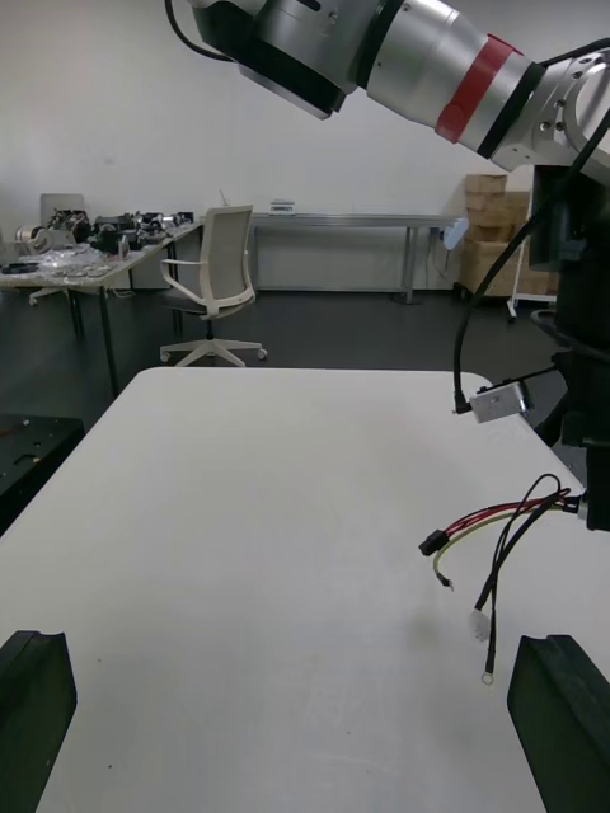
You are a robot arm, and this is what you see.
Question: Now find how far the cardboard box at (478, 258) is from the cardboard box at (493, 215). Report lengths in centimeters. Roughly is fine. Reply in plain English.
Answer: The distance of the cardboard box at (493, 215) from the cardboard box at (478, 258) is about 41cm.

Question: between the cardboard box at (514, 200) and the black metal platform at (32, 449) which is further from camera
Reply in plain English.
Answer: When the cardboard box at (514, 200) and the black metal platform at (32, 449) are compared by camera distance, the farther is the cardboard box.

